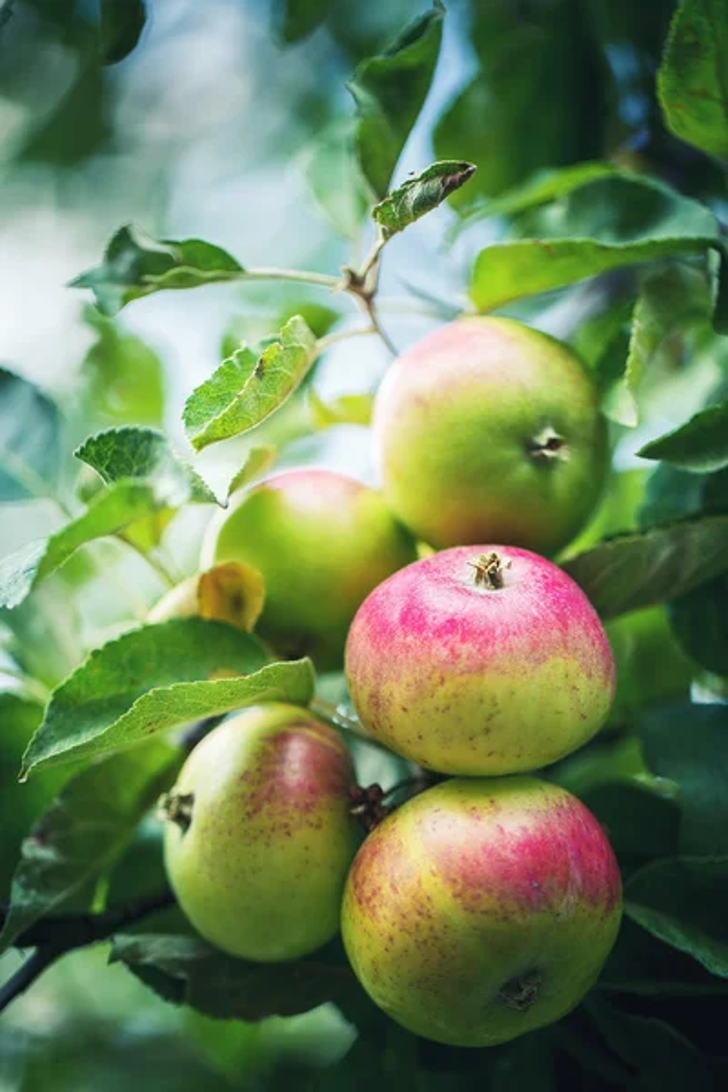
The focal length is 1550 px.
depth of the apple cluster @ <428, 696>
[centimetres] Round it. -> 37 cm.
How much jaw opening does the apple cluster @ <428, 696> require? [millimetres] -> 100 mm.
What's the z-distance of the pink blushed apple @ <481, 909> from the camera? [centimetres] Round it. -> 36 cm.
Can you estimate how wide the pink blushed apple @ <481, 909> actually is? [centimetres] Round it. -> 7 cm.
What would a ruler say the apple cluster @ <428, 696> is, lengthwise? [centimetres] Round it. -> 18 cm.
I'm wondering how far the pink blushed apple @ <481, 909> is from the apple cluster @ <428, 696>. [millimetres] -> 51 mm.
